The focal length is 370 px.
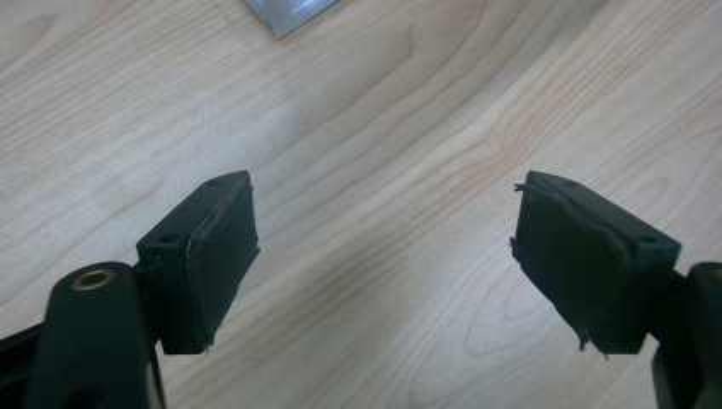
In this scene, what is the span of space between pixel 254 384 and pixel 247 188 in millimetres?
81

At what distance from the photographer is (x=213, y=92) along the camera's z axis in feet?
0.532

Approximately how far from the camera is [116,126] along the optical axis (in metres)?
0.155

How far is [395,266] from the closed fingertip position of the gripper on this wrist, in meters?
0.053

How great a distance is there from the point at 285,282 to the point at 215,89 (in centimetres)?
9.0

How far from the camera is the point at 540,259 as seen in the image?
9.1cm

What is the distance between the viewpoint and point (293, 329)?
0.141 meters

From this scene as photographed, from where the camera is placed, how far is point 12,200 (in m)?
0.144

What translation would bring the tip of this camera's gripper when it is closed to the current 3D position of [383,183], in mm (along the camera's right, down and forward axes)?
(5, -5, 51)

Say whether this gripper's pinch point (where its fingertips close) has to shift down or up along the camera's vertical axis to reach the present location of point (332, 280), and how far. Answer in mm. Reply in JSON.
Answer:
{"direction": "down", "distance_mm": 35}

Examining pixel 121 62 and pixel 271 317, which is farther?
pixel 121 62

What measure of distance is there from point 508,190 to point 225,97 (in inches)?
5.16

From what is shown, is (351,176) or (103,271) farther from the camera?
(351,176)

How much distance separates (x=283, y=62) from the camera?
0.553 ft

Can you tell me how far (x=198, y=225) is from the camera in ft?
0.244

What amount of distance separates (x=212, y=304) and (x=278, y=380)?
75mm

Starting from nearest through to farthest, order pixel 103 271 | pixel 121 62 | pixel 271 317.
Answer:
pixel 103 271 < pixel 271 317 < pixel 121 62

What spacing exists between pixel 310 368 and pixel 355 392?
0.062 feet

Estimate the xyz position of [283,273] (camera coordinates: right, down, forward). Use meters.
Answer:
(-0.031, 0.027, 0.146)

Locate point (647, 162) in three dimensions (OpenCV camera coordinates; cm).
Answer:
(13.6, -2.0, 17.3)

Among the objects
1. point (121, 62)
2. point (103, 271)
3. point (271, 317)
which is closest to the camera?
point (103, 271)

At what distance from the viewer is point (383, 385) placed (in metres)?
0.139

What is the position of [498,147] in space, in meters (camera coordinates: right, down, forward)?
(0.062, -0.026, 0.168)

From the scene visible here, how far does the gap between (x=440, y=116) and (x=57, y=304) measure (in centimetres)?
15.0

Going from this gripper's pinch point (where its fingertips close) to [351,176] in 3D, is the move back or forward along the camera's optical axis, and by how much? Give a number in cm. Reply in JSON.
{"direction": "forward", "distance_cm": 5.1}

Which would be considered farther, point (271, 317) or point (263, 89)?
point (263, 89)

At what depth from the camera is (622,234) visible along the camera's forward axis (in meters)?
0.069
